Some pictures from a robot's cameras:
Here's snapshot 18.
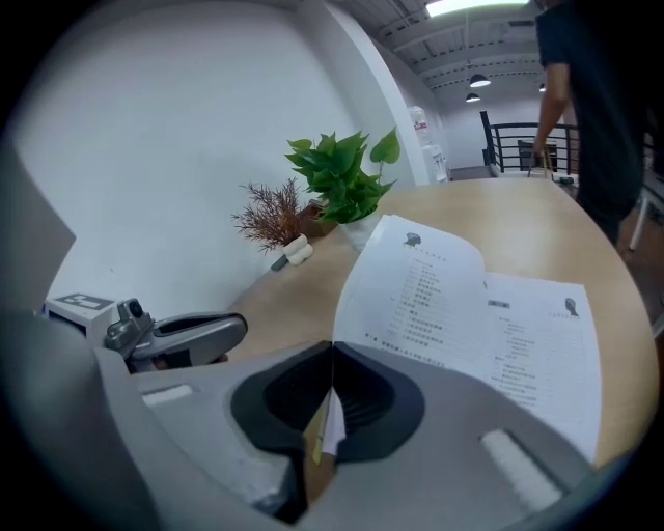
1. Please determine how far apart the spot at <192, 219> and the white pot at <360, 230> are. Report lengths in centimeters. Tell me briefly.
~55.1cm
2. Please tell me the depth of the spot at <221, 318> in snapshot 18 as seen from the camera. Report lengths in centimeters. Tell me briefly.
Maybe 12.2cm.
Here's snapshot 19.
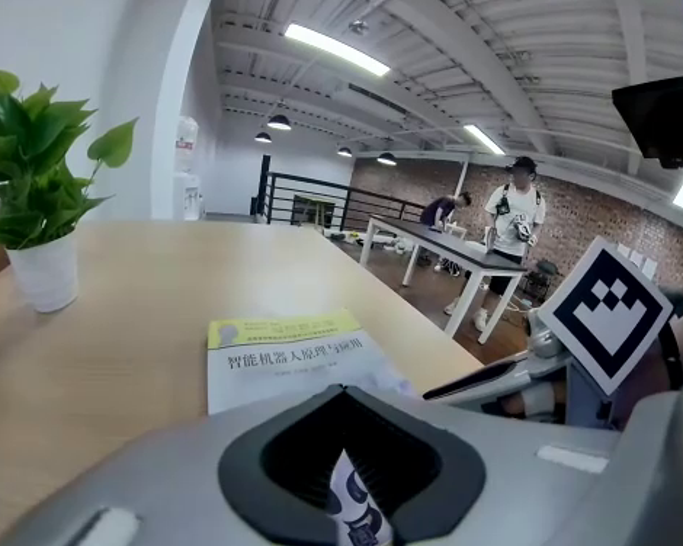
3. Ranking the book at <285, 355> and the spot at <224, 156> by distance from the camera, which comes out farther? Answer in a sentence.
The spot at <224, 156> lies farther out.
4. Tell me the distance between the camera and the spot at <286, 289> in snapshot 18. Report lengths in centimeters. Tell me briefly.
Approximately 42.5cm.
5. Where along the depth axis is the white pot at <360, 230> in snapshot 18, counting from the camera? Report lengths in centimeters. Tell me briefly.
34.7cm.
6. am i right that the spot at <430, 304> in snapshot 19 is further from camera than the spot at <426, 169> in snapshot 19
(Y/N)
N.
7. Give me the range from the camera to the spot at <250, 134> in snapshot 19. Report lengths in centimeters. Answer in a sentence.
I'd say 475.4cm.
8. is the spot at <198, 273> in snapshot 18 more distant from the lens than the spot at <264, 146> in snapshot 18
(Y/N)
N.
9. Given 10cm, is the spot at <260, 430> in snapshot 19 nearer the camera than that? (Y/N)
Y.
